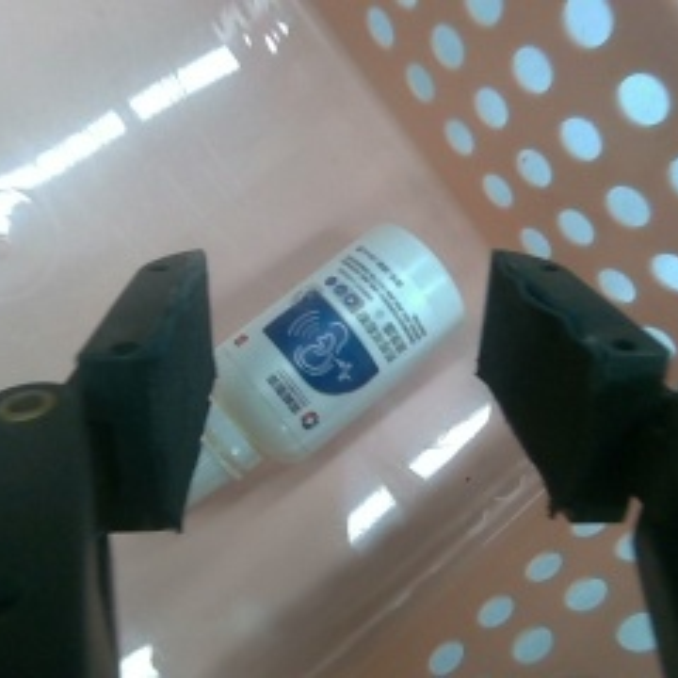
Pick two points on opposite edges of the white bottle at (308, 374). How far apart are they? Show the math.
Real size: about 3.2 cm
Edge pixels: (260, 314), (347, 422)
Apparent size = sqrt((347 - 260)^2 + (422 - 314)^2) = 139 px
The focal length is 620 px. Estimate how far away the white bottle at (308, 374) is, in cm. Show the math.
Distance = focal length * real size / apparent size = 620 * 3.2 / 139 = 14.3 cm
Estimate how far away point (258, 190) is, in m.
0.153
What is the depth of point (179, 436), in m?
0.088
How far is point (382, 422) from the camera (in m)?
0.157
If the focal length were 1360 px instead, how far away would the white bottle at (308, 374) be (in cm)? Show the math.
Distance = focal length * real size / apparent size = 1360 * 3.2 / 139 = 31.3 cm
